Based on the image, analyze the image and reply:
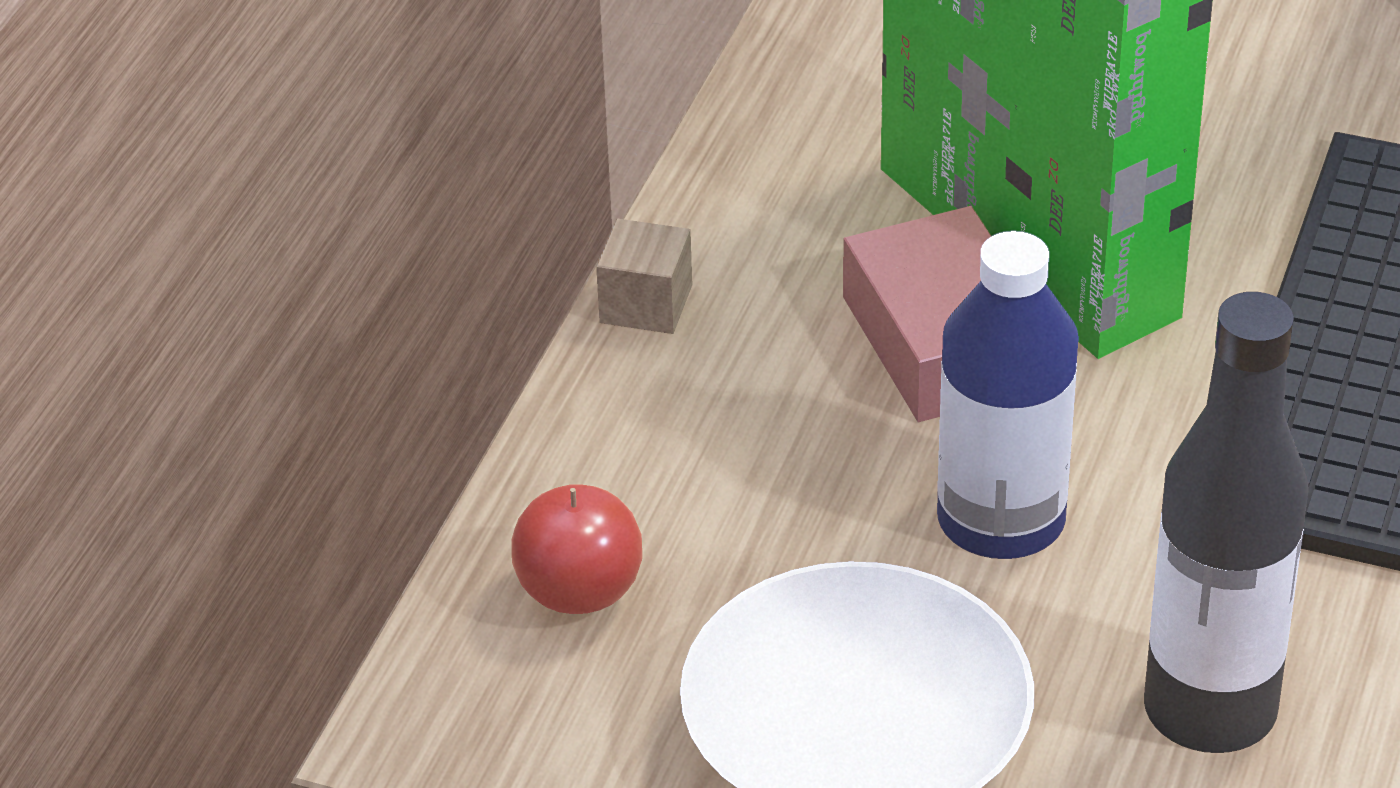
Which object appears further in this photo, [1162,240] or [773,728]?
[1162,240]

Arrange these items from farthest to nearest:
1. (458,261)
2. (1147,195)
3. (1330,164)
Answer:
(458,261)
(1330,164)
(1147,195)

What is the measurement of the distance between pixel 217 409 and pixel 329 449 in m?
0.171

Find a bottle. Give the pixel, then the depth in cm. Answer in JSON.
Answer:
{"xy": [1007, 406], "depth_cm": 152.8}

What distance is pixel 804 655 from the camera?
1.542m

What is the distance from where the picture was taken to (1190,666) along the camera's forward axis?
1471 mm

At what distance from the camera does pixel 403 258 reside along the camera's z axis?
6.563 feet

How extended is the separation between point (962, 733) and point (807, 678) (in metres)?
0.077

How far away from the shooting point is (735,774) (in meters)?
1.471

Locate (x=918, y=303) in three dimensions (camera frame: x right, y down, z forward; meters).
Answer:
(0.107, -0.044, 1.667)

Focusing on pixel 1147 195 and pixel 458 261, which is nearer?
pixel 1147 195

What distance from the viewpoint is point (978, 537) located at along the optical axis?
5.211 ft

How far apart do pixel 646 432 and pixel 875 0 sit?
0.374 meters

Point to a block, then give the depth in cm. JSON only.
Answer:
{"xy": [644, 276], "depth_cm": 169.4}

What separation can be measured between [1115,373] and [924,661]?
225 millimetres

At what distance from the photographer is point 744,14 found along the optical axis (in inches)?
75.35

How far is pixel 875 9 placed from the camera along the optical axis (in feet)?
6.281

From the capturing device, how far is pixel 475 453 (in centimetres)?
219.9

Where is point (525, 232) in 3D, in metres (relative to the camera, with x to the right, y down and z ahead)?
(-0.113, -0.104, 2.198)
